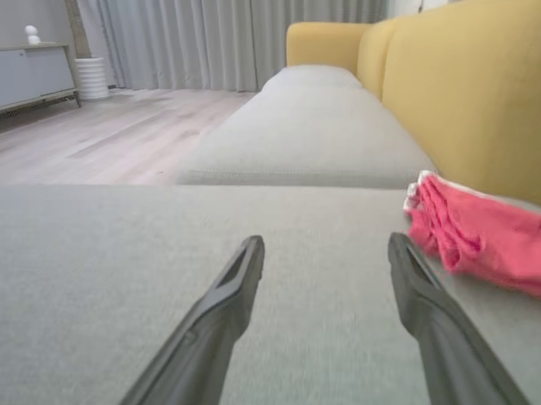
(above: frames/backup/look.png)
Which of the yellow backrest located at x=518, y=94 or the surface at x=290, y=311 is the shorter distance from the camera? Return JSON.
{"value": "surface at x=290, y=311"}
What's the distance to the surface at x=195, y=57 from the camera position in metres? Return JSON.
{"value_m": 3.633}
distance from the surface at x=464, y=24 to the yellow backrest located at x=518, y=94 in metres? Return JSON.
{"value_m": 0.268}
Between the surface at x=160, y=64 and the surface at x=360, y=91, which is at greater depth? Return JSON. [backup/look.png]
{"value": "surface at x=160, y=64"}
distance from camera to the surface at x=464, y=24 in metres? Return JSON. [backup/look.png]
{"value_m": 0.614}
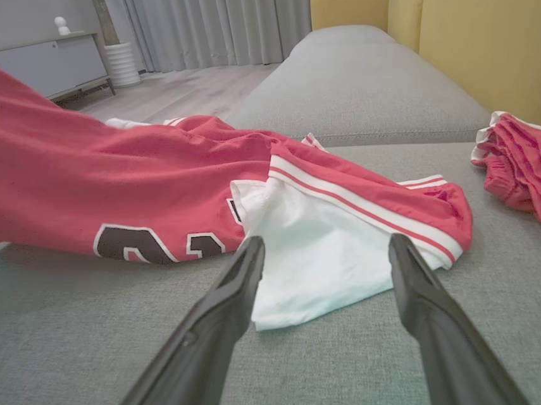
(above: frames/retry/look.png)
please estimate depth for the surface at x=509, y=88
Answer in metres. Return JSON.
{"value_m": 0.521}
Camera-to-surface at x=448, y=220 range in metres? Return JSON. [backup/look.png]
{"value_m": 0.254}
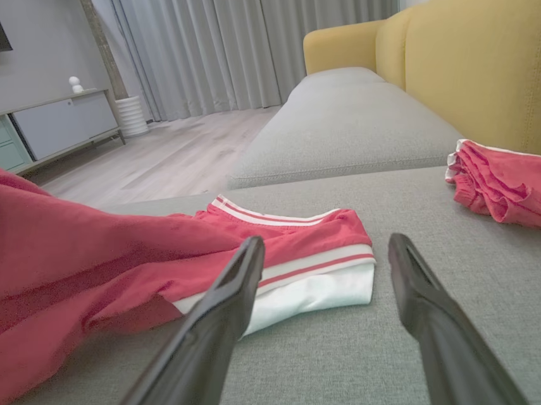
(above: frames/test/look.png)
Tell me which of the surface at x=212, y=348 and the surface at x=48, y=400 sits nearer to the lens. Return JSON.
{"value": "surface at x=212, y=348"}
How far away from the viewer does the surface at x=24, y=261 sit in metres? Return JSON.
{"value_m": 0.202}
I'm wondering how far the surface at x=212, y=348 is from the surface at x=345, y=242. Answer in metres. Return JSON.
{"value_m": 0.198}
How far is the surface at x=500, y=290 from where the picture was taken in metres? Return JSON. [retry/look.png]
{"value_m": 0.160}
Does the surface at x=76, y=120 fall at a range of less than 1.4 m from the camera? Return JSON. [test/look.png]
{"value": false}
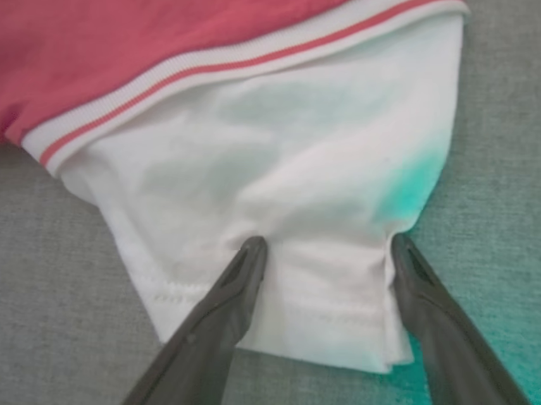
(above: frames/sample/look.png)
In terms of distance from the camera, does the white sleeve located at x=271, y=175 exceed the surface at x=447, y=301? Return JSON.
{"value": true}
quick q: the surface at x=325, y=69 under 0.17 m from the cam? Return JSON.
{"value": true}
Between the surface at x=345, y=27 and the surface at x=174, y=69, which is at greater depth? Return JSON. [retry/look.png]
{"value": "surface at x=174, y=69"}
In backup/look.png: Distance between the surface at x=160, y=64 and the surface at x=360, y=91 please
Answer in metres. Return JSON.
{"value_m": 3.073}
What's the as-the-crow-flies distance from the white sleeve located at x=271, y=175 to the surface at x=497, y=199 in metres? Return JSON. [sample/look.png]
{"value_m": 0.068}
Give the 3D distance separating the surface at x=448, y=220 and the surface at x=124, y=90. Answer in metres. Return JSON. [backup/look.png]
{"value_m": 4.094}
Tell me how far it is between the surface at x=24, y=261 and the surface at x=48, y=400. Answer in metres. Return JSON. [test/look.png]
{"value_m": 0.096}
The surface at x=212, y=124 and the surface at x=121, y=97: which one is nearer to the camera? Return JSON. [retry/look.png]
{"value": "surface at x=212, y=124"}
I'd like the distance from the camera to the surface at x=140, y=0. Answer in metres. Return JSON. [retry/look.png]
{"value_m": 3.504}
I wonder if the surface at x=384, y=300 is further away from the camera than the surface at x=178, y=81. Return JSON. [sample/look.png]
{"value": false}
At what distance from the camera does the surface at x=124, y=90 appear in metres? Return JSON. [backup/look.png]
{"value_m": 3.751}
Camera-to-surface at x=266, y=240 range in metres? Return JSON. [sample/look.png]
{"value_m": 0.101}
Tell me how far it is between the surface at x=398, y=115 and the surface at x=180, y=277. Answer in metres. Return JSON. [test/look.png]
{"value_m": 0.734}
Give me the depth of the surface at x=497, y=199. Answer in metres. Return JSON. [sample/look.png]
{"value_m": 0.079}
